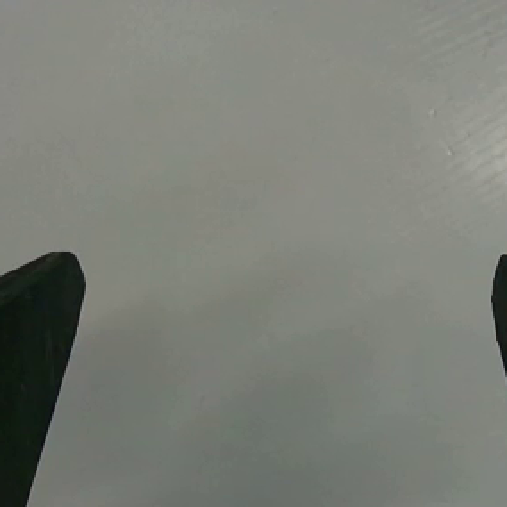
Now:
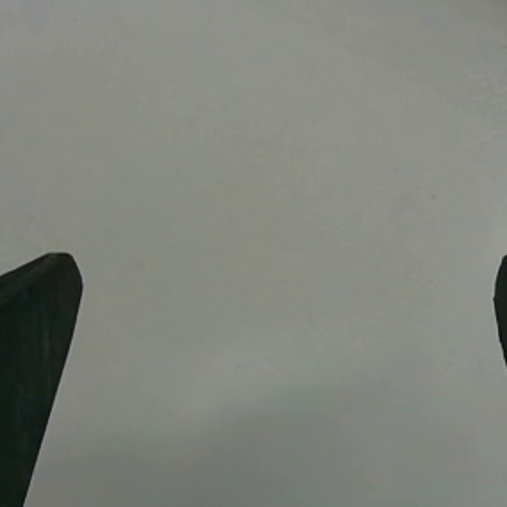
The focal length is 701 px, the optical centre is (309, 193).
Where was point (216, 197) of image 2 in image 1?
[139, 214]
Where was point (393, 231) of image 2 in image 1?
[344, 229]
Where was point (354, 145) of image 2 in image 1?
[286, 134]
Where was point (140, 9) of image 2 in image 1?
out of view
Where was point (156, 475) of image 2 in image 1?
out of view
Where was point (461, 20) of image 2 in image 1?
out of view
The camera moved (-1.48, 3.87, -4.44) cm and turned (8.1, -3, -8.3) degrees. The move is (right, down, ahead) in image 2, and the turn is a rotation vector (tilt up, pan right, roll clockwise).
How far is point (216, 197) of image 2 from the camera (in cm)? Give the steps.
Match in image 1: (139, 214)
Lens distortion: small
Corrected for the turn = (139, 214) rotated by (-8.1, 3, 8.3) degrees = (167, 291)
Shift in y = 291 − 197 = 94 px
Pixels from centre = 291 − 193 = 98 px
Depth = (focal length × move down − pixels from centre × move ahead) ÷ shift = (701 × 3.87 − 98 × (-4.44)) ÷ 94 = (2712.87 − (-435.12)) ÷ 94 = 3147.99 ÷ 94 = 33.5 cm
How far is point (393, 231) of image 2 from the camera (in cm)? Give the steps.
Match in image 1: (344, 229)
Lens distortion: small
Corrected for the turn = (344, 229) rotated by (-8.1, 3, 8.3) degrees = (369, 337)
Shift in y = 337 − 231 = 106 px
Pixels from centre = 337 − 193 = 144 px
Depth = (focal length × move down − pixels from centre × move ahead) ÷ shift = (701 × 3.87 − 144 × (-4.44)) ÷ 106 = (2712.87 − (-639.36)) ÷ 106 = 3352.23 ÷ 106 = 31.6 cm
